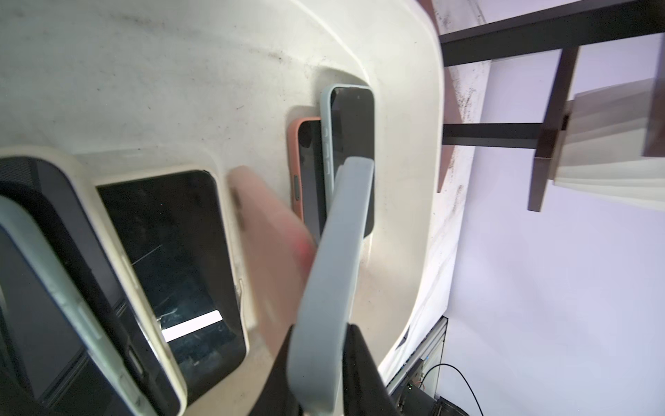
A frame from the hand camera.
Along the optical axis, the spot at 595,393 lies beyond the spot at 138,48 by 44.9 centimeters.
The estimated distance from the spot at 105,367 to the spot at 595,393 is 91.8 centimeters.
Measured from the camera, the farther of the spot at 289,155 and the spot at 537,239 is the spot at 537,239.
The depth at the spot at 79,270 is 9.4 centimeters.
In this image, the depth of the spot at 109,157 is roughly 11.7 centimeters.
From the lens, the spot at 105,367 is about 10.5 centimeters away.
